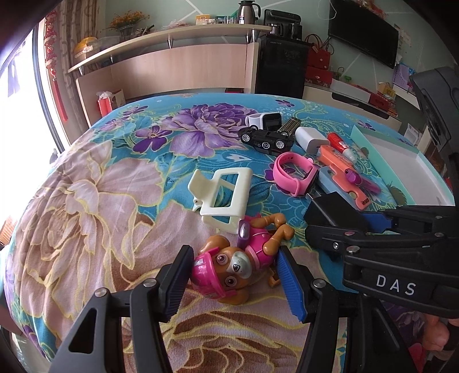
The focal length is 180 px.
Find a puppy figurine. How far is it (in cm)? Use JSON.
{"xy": [222, 272], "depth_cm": 9.8}
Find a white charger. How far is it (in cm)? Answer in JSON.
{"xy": [308, 137], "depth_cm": 22.6}
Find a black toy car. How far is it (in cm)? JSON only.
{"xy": [266, 141], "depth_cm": 20.6}
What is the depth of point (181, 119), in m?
0.290
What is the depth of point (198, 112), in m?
0.312
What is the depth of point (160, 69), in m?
1.055
